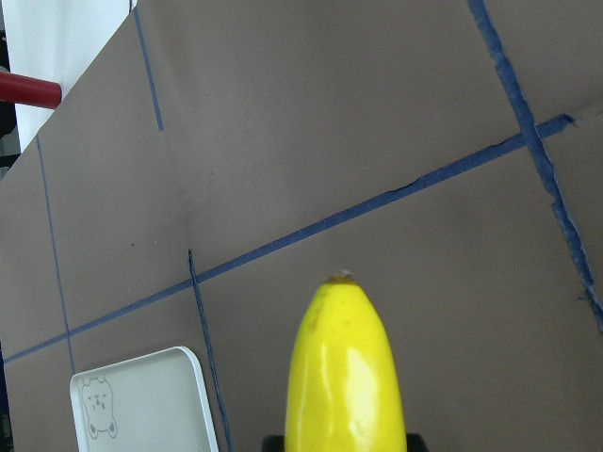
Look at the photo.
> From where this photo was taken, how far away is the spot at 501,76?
The depth is 306mm.
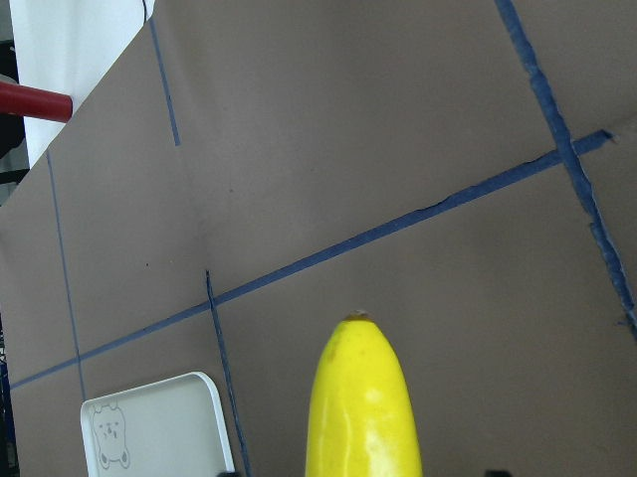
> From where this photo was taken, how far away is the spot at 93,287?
The depth is 753mm.
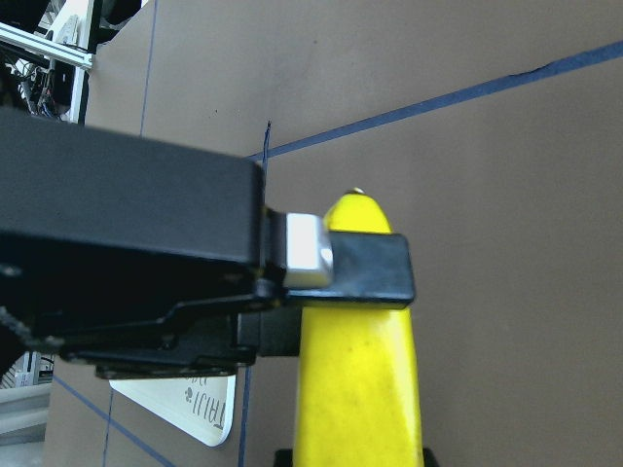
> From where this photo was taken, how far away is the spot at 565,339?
The depth is 267mm.
